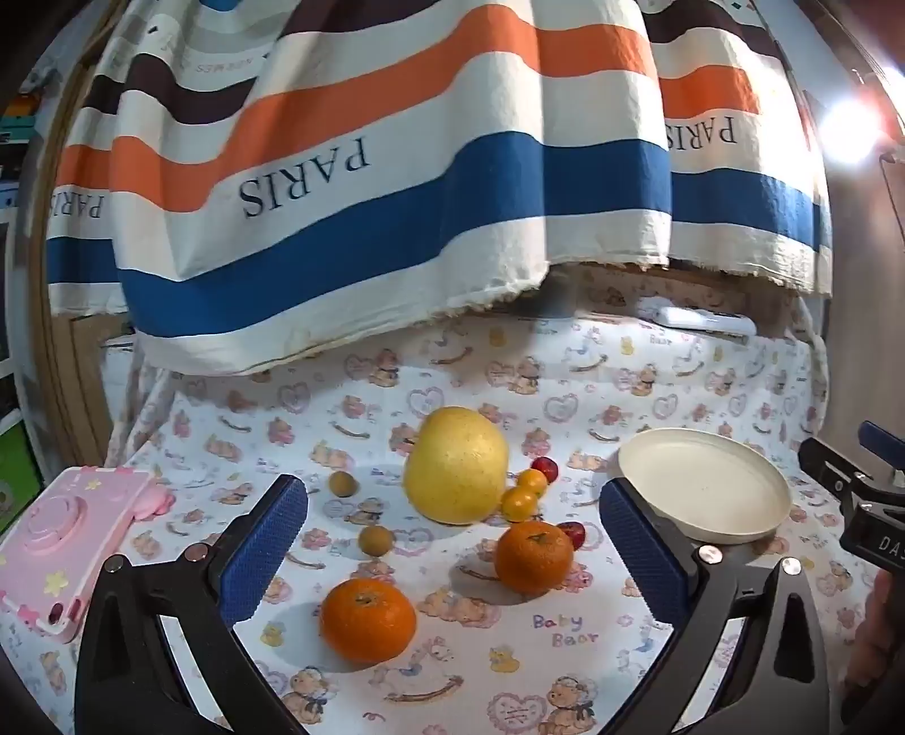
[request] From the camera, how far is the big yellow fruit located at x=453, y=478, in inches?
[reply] About 8.7 in
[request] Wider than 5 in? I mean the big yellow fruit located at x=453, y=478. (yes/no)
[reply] No
